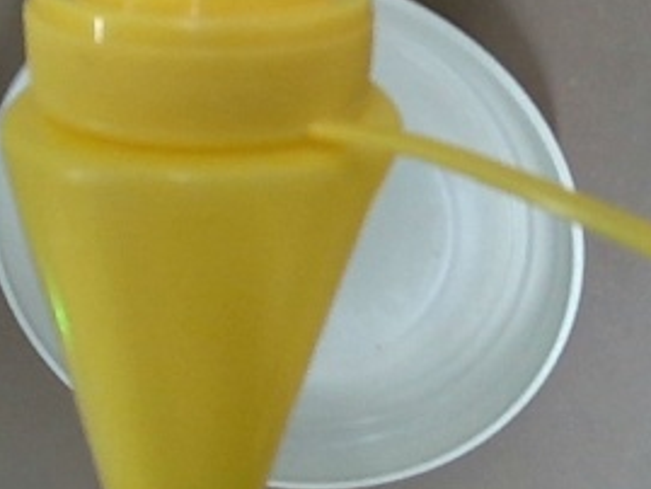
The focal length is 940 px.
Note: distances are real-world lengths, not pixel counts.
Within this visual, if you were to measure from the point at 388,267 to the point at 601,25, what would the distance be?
0.353 feet

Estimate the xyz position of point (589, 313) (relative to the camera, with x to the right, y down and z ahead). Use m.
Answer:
(0.093, 0.024, 0.338)

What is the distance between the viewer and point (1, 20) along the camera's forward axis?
31.2cm

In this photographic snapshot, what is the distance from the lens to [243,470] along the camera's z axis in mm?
113

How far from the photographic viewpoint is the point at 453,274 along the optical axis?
0.329 meters

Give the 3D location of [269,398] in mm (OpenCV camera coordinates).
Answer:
(-7, 18, 111)

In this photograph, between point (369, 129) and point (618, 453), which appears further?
point (618, 453)

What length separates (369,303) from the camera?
1.119 ft

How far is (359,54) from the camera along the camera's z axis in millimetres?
120

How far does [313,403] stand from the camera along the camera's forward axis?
36.3 centimetres

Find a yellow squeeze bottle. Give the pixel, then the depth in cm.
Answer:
[192,226], 10.0 cm

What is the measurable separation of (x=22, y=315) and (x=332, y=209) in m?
0.260

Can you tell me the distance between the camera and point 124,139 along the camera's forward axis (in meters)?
0.098

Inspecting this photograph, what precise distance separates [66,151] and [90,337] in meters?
0.022

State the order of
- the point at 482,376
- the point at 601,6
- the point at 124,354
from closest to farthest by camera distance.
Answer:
the point at 124,354
the point at 601,6
the point at 482,376

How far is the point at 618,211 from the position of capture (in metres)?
0.311

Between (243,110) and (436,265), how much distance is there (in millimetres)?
234

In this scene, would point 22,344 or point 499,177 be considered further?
point 22,344
